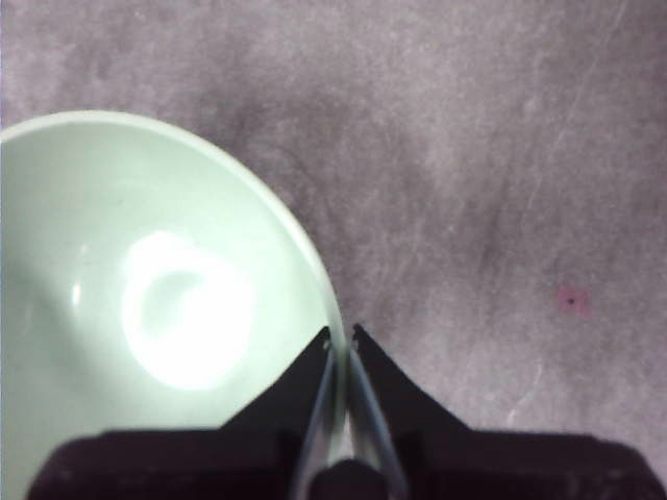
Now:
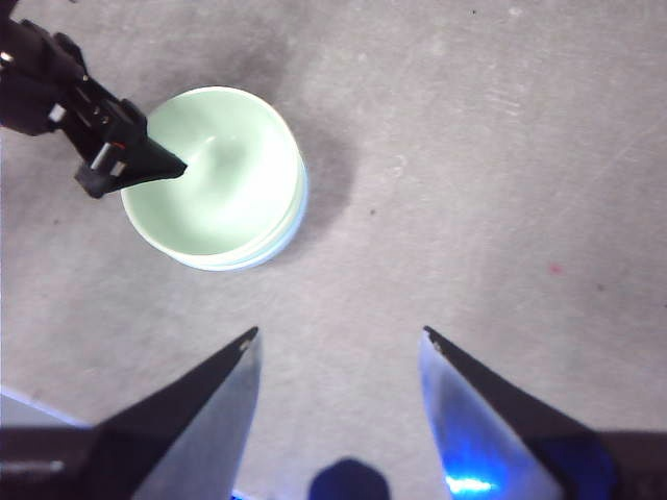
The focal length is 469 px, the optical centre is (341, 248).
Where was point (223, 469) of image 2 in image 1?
on the gripper
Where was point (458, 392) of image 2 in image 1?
on the gripper
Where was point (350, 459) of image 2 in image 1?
out of view
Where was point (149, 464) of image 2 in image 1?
on the gripper
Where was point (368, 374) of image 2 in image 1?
out of view
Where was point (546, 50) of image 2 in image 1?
out of view
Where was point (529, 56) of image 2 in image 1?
out of view
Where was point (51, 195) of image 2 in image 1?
out of view
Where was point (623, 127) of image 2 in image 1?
out of view
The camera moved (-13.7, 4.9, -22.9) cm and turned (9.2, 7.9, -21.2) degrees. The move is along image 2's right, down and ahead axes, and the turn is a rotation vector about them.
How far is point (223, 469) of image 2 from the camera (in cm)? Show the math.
Match in image 1: it moves with the camera, so can't triangulate
Estimated depth: about 10.0 cm
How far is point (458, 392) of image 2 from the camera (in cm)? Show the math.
Match in image 1: it moves with the camera, so can't triangulate
Estimated depth: about 10.0 cm
